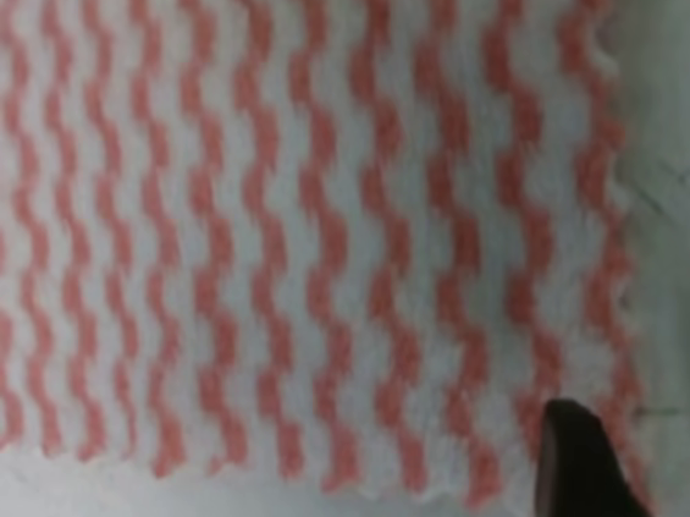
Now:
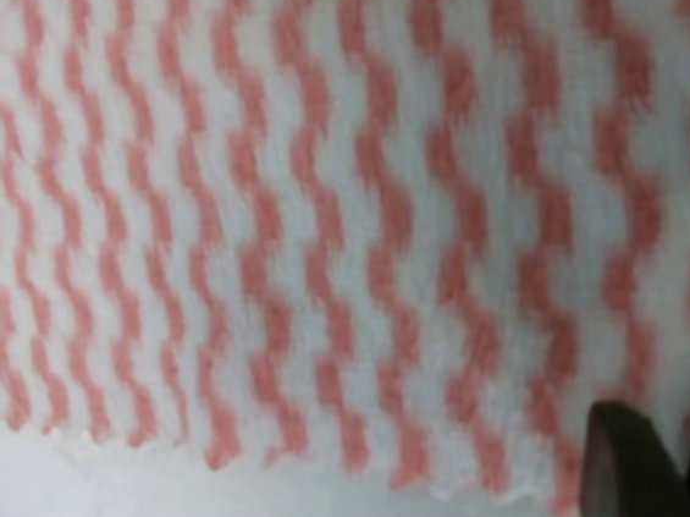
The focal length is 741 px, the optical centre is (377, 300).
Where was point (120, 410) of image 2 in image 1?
[72, 425]
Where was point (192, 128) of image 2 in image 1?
[157, 164]
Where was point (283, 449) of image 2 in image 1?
[225, 458]
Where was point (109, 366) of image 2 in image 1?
[64, 382]
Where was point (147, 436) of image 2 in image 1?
[95, 450]
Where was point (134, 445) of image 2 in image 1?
[83, 459]
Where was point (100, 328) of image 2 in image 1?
[59, 346]
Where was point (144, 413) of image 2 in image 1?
[95, 428]
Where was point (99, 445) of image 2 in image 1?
[51, 460]
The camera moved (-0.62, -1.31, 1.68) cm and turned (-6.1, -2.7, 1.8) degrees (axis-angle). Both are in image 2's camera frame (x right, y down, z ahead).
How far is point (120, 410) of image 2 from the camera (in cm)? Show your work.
Same point in image 1: (72, 425)
Lens distortion: small
With the camera's turn undone = (72, 425) rotated by (6.1, 2.7, -1.8) degrees = (118, 352)
Shift in y = 352 - 410 = -58 px
Pixels from centre = 352 - 300 = 52 px
Depth = (focal length · move down - pixels from centre · move ahead) / shift = (741 · (-1.31) - 52 · 1.68) / (-58) = (-970.71 - 87.36) / (-58) = -1058.07 / (-58) = 18.2 cm
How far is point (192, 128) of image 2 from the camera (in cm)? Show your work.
Same point in image 1: (157, 164)
Lens distortion: small
With the camera's turn undone = (157, 164) rotated by (6.1, 2.7, -1.8) degrees = (184, 89)
Shift in y = 89 - 128 = -39 px
Pixels from centre = 89 - 300 = -211 px
Depth = (focal length · move down - pixels from centre · move ahead) / shift = (741 · (-1.31) - (-211) · 1.68) / (-39) = (-970.71 - (-354.48)) / (-39) = -616.23 / (-39) = 15.8 cm
